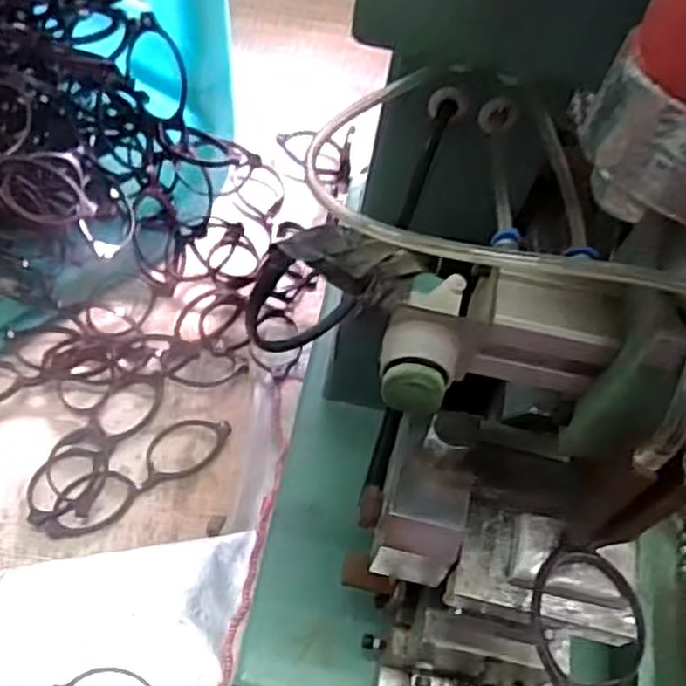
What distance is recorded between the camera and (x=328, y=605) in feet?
1.332

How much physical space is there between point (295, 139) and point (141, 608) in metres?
0.504

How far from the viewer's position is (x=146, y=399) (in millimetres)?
548

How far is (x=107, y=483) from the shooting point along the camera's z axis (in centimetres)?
48.9

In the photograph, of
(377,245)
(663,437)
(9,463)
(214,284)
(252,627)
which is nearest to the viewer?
(663,437)

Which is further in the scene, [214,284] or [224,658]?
[214,284]

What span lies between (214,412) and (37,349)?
151mm

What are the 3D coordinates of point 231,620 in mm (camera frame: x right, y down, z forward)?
(-75, 184, 434)

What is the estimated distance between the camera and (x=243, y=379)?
576 millimetres

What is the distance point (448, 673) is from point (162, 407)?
0.308 m

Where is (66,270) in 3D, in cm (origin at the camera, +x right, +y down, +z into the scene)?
(-22.0, -5.4, 55.7)

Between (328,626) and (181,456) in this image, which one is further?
(181,456)

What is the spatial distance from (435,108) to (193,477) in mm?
309

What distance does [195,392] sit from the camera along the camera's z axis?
56.6 cm

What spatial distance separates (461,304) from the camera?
23.5cm

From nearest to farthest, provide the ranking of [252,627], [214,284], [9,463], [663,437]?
[663,437] → [252,627] → [9,463] → [214,284]

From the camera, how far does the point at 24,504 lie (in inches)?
18.76

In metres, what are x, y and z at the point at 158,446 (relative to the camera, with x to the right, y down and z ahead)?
(-0.145, 0.081, 0.527)

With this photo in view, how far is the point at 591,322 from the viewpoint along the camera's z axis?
233 millimetres

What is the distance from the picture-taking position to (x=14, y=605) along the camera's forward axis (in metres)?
0.399

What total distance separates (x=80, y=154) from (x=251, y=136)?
24.7 centimetres

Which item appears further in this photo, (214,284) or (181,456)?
(214,284)

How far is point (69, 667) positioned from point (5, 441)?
202 mm
